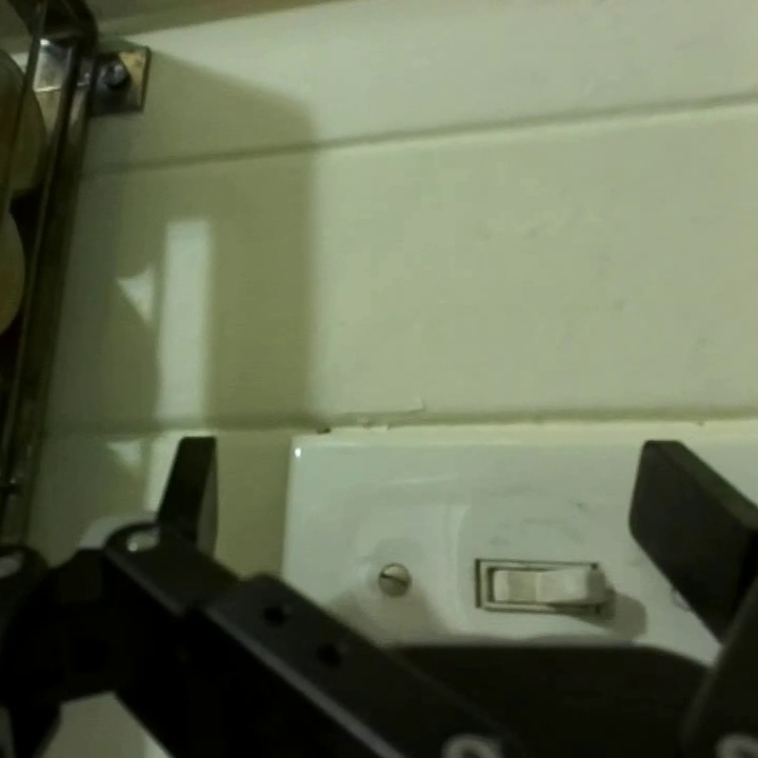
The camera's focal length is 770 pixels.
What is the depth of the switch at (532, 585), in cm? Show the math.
Real span ≈ 2.8 cm
Edge pixels: (474, 583), (613, 590)
Span in pixels = √((613 - 474)² + (590 - 583)²) = 139 px
Depth = focal length · real span / span in pixels = 770 · 2.8 / 139 = 15.5 cm
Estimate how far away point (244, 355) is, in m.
0.208
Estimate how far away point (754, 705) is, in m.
0.074
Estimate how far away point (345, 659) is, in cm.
8.4
